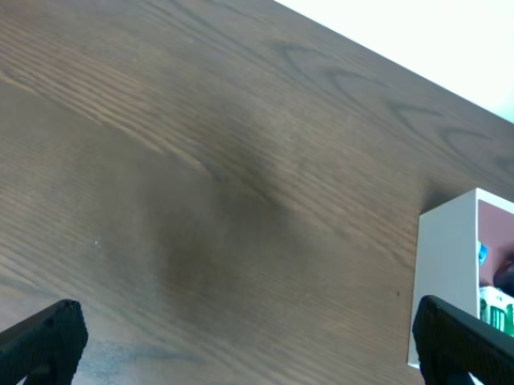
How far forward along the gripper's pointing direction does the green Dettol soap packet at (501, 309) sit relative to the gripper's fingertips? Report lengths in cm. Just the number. 22.8
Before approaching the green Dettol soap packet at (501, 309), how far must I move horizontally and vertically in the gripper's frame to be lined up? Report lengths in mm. right: 300; down: 223
